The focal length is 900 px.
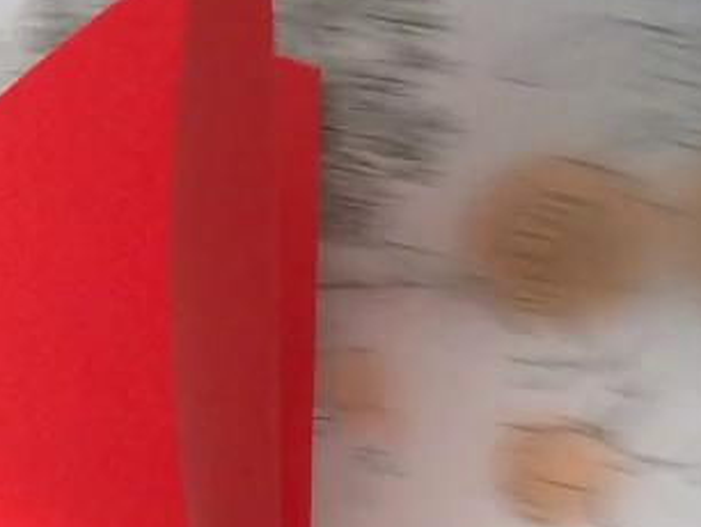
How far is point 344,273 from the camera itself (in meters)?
0.168

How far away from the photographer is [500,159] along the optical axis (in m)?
0.163

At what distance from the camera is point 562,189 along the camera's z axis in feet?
0.527

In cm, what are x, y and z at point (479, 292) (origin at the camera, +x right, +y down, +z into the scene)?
(2.2, 0.5, 16.3)

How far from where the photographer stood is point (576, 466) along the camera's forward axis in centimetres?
15.9

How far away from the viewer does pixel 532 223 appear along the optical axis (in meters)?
0.161

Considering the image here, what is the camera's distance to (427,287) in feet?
0.540

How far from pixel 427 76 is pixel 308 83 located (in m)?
0.021

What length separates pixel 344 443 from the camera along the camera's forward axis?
0.547ft

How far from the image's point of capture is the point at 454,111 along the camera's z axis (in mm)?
165

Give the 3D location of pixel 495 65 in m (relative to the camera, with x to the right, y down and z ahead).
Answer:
(0.024, -0.033, 0.164)

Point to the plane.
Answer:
(88,395)

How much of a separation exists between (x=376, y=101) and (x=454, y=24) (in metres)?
0.018

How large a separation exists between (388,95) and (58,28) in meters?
0.069

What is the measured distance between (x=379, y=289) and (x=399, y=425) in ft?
0.081
